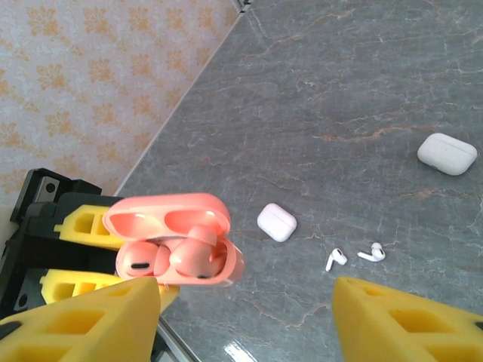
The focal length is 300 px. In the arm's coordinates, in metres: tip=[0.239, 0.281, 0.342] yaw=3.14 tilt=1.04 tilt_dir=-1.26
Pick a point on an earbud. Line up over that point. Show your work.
Earbud: at (378, 254)
Going straight down, the gripper lands at: (374, 326)
Error right in the image ≈ 0.022 m
Error up in the image ≈ 0.080 m
Image right, in the arm's axes = (cos(yaw), sin(yaw)) = (cos(3.14), sin(3.14)) = (-1.000, 0.002)
Image up, in the arm's axes = (-sin(yaw), cos(yaw)) = (-0.002, -1.000)
Move = error right * image right + error up * image up = 0.022 * (-1.000, 0.002) + 0.080 * (-0.002, -1.000) = (-0.022, -0.080) m
Target = tip + move = (0.239, 0.281) + (-0.022, -0.080) = (0.217, 0.201) m
Distance to move = sqrt((-0.022)^2 + (-0.080)^2) = 0.083 m
Lined up already (within 0.02 m)? 0.083 >= 0.02, so no
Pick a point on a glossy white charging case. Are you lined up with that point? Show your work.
Glossy white charging case: at (447, 154)
Going straight down, the gripper lands at: (374, 326)
Error right in the image ≈ 0.128 m
Error up in the image ≈ 0.191 m
Image right, in the arm's axes = (cos(yaw), sin(yaw)) = (cos(3.14), sin(3.14)) = (-1.000, 0.002)
Image up, in the arm's axes = (-sin(yaw), cos(yaw)) = (-0.002, -1.000)
Move = error right * image right + error up * image up = 0.128 * (-1.000, 0.002) + 0.191 * (-0.002, -1.000) = (-0.128, -0.191) m
Target = tip + move = (0.239, 0.281) + (-0.128, -0.191) = (0.111, 0.090) m
Distance to move = sqrt((-0.128)^2 + (-0.191)^2) = 0.230 m
Lined up (within 0.02 m)? 0.230 >= 0.02, so no
